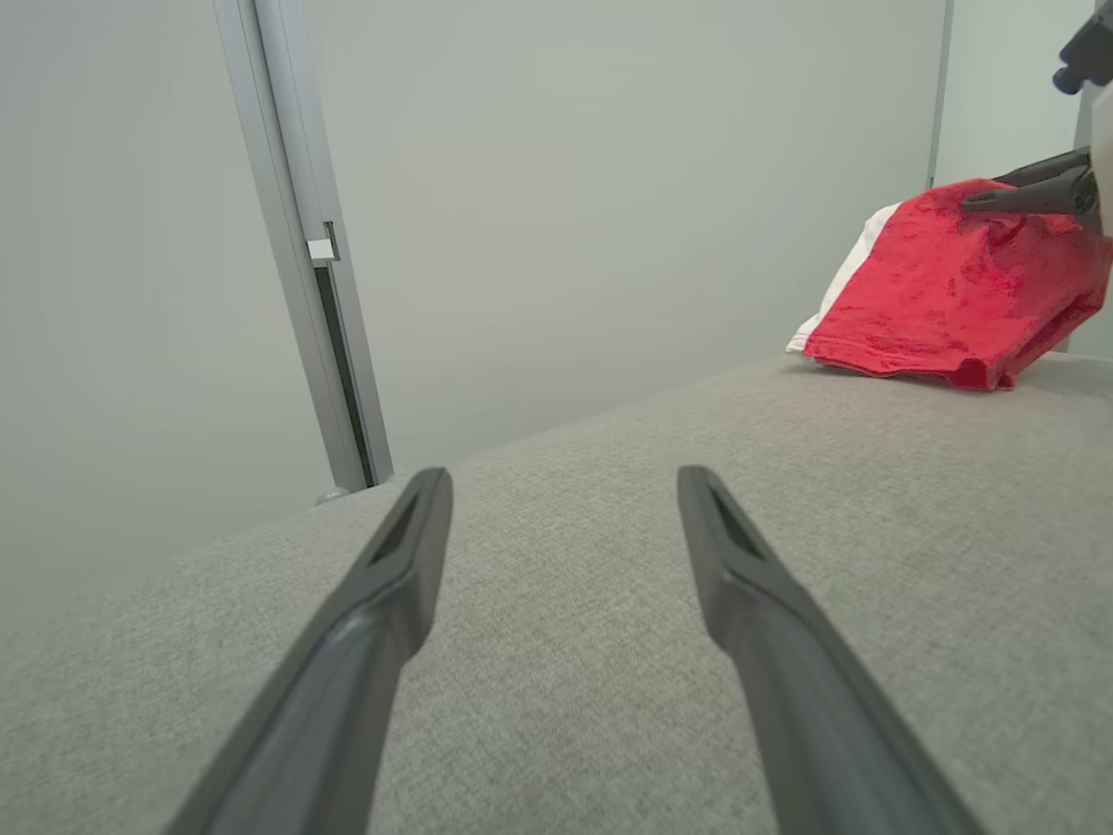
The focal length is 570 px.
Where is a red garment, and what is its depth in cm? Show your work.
Pixel: (977, 285)
Edges: (869, 253), (1056, 343)
Apparent size = √((1056 - 869)² + (343 - 253)²) = 208 px
Actual size ≈ 14.8 cm
Depth = focal length × actual size / apparent size = 570 × 14.8 / 208 = 40.6 cm
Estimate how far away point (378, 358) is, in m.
0.58
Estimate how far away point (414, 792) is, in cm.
13.8
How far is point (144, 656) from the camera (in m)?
0.20
